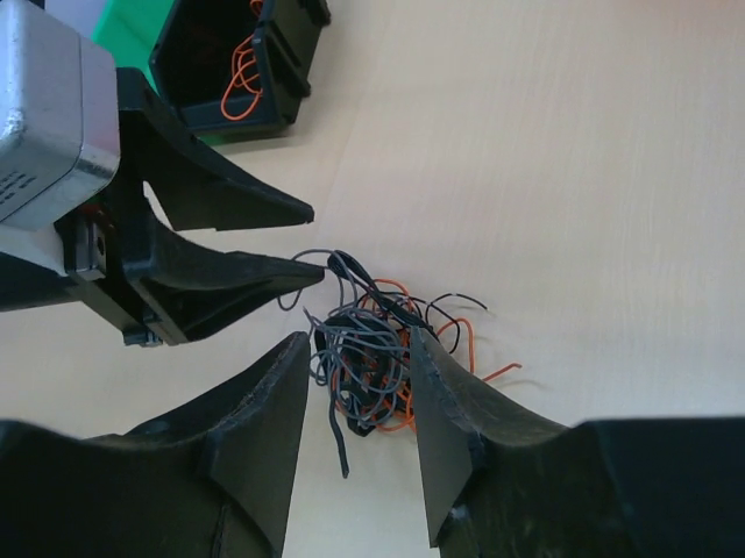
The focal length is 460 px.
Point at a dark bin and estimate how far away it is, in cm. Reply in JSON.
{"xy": [203, 31], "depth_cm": 43.5}
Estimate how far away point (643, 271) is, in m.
0.247
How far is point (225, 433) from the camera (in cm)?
6.9
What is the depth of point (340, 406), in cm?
27.4
